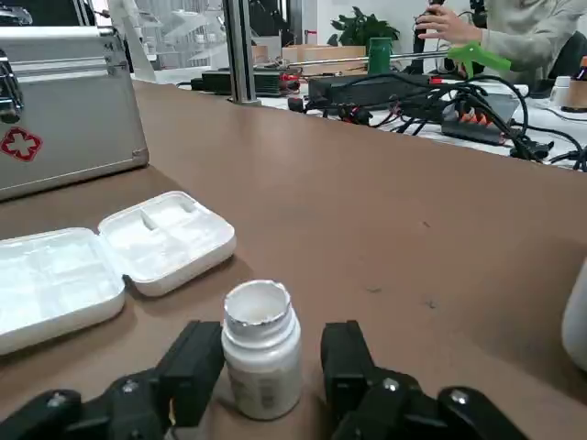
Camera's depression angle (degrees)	28
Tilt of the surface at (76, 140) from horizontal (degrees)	88
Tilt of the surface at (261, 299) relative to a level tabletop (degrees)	26
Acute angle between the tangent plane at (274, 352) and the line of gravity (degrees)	24
